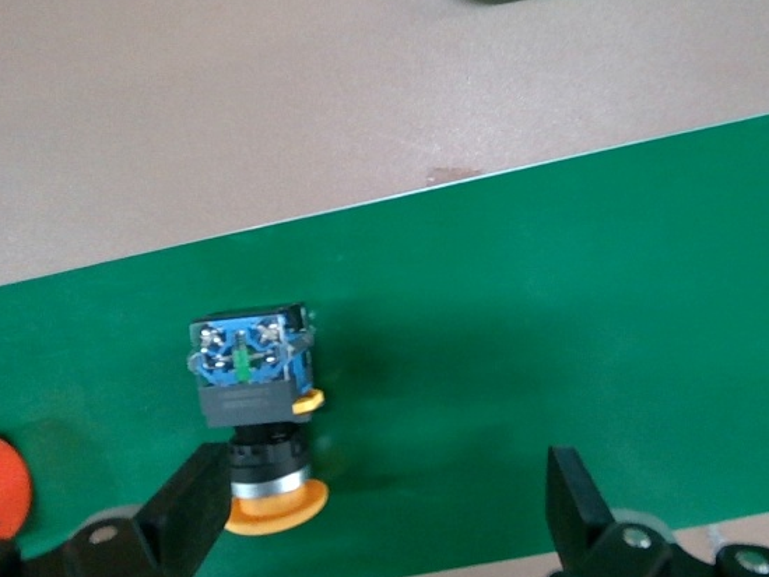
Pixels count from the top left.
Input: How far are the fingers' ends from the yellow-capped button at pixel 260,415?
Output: About 47 mm
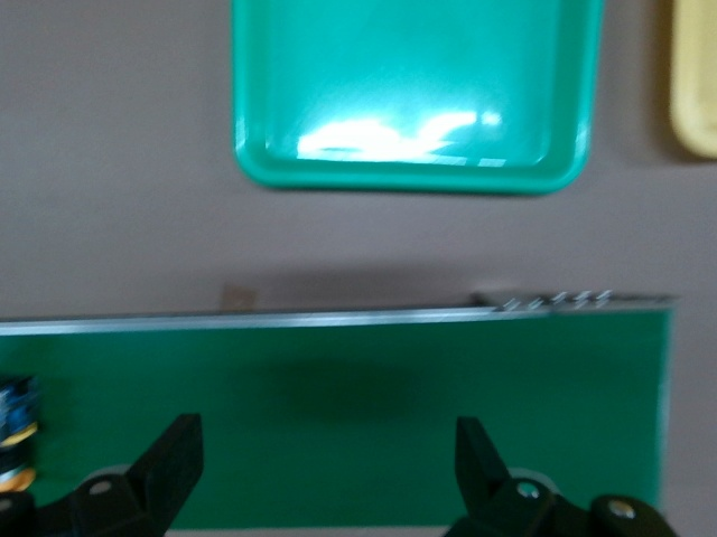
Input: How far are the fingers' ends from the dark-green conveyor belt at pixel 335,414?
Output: About 130 mm
